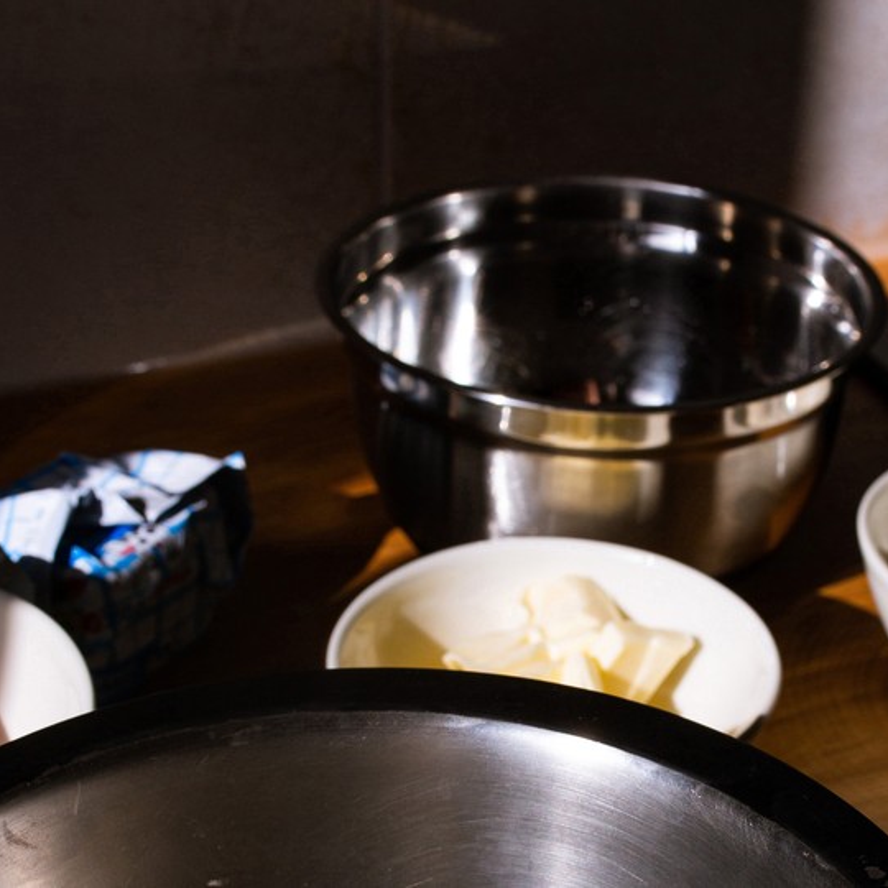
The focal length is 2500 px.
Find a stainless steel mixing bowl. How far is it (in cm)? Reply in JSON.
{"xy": [602, 360], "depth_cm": 96.9}
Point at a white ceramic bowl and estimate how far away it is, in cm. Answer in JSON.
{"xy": [622, 573], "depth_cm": 81.4}
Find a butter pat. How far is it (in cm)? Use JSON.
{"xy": [579, 645], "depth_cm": 78.7}
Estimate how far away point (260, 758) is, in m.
0.62
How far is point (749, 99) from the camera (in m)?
1.09
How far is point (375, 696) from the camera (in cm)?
62.5
